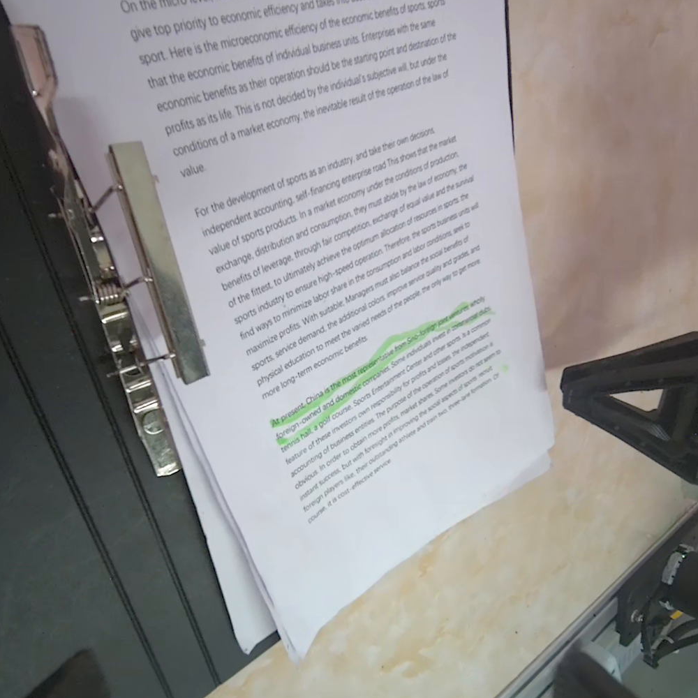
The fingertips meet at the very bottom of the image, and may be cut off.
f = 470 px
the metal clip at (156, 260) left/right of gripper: Left
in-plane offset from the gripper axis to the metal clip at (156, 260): Left: 5.2 cm, up: 6.1 cm
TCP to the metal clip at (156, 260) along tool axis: 9.2 cm
